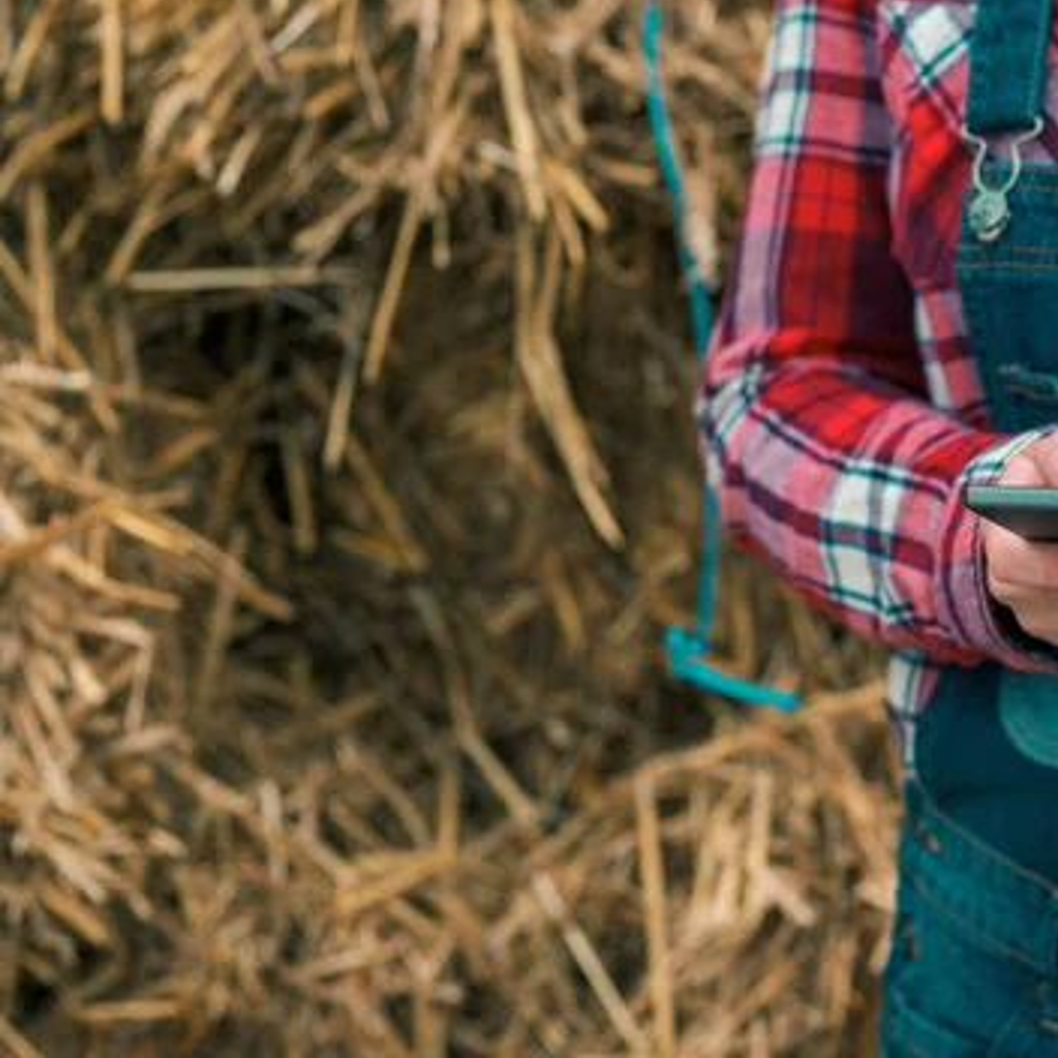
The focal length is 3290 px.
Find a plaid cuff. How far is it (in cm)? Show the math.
Position in the image: (975, 581)
Edge pixels: (966, 467), (1023, 668)
Size in the image = sqrt((1023 - 966)**2 + (668 - 467)**2) = 209 px
Real size ~ 8.8 cm
Distance = focal length * real size / size in the image = 3290 * 8.8 / 209 = 138.5 cm
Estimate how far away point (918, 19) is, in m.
1.485
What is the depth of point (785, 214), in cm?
155.2
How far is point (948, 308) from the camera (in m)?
1.475
